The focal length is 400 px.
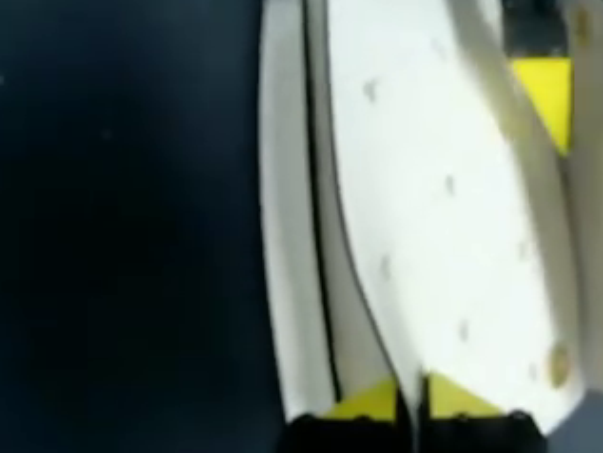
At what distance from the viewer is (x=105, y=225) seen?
12.6 cm

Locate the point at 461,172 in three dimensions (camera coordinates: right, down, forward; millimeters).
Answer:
(53, -19, 128)

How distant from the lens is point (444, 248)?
0.396 ft

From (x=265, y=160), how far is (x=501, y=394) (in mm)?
121

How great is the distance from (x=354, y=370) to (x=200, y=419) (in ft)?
0.19

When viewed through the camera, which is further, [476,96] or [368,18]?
[476,96]

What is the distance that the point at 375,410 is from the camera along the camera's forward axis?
0.292 ft

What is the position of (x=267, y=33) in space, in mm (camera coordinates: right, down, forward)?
(-17, -75, 148)

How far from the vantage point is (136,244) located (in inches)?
5.09

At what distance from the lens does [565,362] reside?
0.15 metres

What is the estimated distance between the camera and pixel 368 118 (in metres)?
0.11

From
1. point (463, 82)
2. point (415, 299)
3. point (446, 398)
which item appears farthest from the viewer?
point (463, 82)

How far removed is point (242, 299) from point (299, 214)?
0.117ft

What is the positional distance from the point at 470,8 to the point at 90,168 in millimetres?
159

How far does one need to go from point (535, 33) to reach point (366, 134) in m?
0.07

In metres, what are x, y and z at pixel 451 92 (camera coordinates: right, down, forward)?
(0.051, -0.048, 0.130)

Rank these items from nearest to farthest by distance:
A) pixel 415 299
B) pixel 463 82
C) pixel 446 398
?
1. pixel 446 398
2. pixel 415 299
3. pixel 463 82

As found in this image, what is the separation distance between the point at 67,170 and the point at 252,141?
70 millimetres

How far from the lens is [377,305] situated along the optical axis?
0.344 feet

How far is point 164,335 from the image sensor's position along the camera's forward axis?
12.8 cm

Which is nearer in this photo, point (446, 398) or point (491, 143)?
point (446, 398)

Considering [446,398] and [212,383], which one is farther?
[212,383]

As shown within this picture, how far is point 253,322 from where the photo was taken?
140 millimetres
